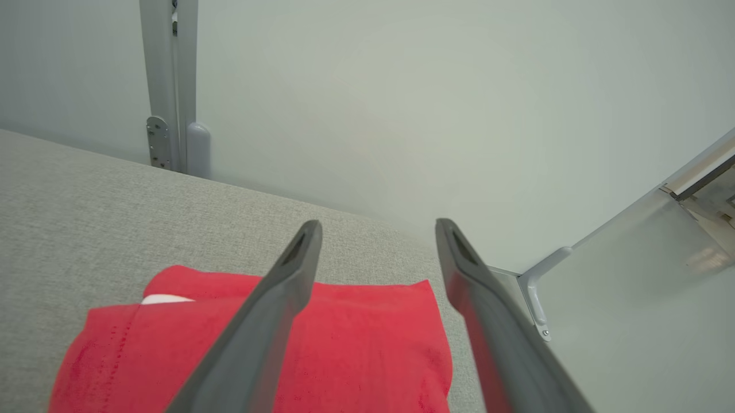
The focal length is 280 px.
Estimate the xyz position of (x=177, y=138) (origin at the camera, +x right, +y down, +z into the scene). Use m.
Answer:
(-0.359, -0.126, 0.530)

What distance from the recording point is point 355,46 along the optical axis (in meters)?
0.444

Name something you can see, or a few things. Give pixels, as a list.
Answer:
- white bracket [534, 289]
- garment [367, 344]

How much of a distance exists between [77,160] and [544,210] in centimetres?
85.8

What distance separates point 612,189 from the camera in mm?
656

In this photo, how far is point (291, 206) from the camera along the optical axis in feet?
1.098

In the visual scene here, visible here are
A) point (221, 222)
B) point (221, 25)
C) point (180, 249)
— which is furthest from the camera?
point (221, 25)

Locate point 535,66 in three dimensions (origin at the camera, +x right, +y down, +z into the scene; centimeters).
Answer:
(29.1, -24.0, 48.4)

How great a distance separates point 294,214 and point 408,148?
0.332 meters

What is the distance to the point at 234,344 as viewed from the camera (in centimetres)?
6.1

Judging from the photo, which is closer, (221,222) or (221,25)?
(221,222)

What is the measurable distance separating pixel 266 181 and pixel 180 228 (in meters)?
0.382

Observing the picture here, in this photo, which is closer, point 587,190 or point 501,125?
point 501,125

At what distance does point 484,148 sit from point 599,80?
22.7cm

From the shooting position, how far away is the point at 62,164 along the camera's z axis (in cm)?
24.8

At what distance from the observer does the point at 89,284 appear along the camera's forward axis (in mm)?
188

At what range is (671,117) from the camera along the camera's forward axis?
1.708 ft

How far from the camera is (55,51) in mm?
407
